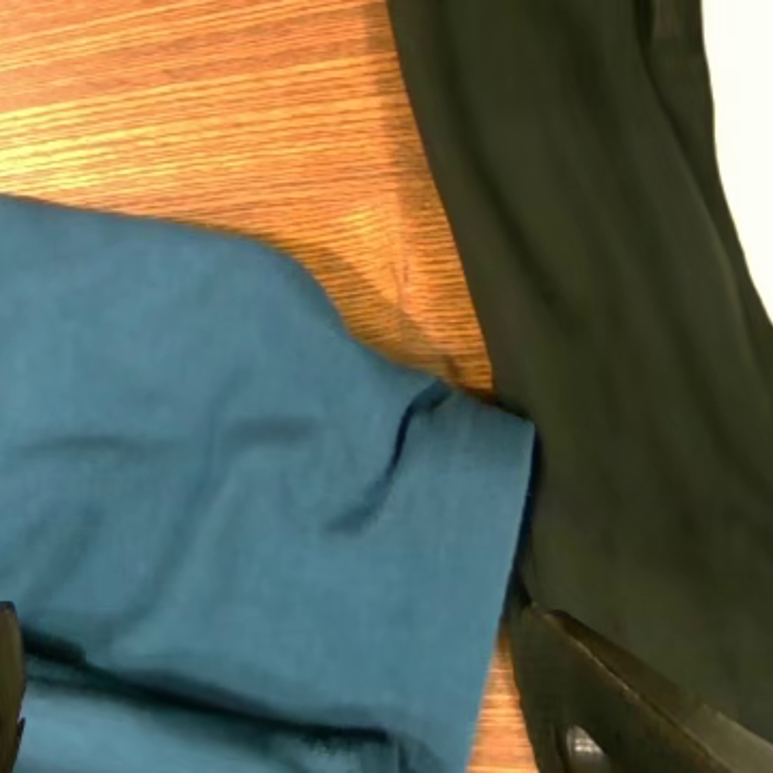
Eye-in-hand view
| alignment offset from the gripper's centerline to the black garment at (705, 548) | 12.8 centimetres to the right / 6.2 centimetres down. |
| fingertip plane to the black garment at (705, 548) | 10.1 centimetres. |
